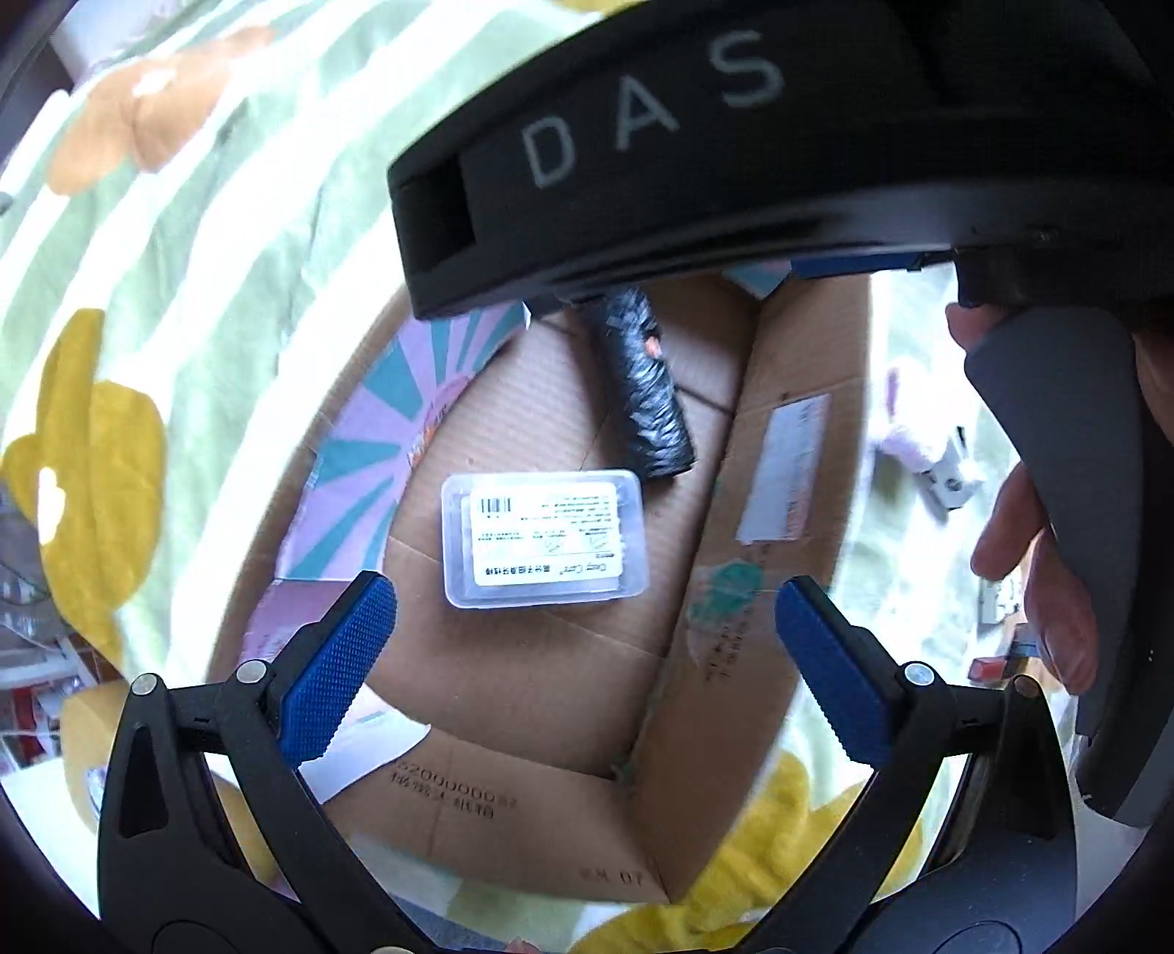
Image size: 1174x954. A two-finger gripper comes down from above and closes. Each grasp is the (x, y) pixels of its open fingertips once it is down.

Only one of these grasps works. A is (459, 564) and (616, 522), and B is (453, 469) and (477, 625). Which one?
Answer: B

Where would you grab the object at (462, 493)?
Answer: [[536, 464], [544, 626]]

